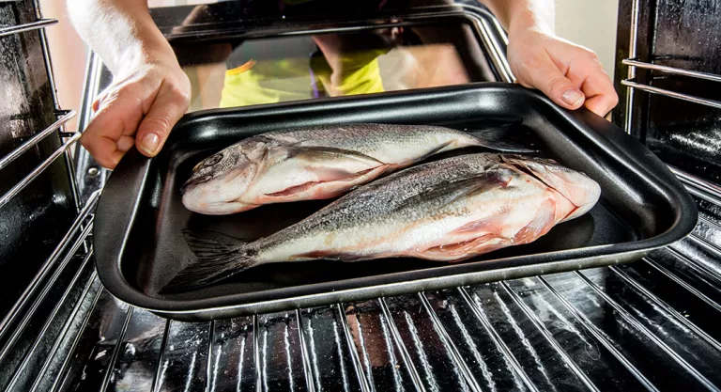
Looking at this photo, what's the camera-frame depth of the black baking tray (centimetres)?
54.9

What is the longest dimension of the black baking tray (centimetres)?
40.0

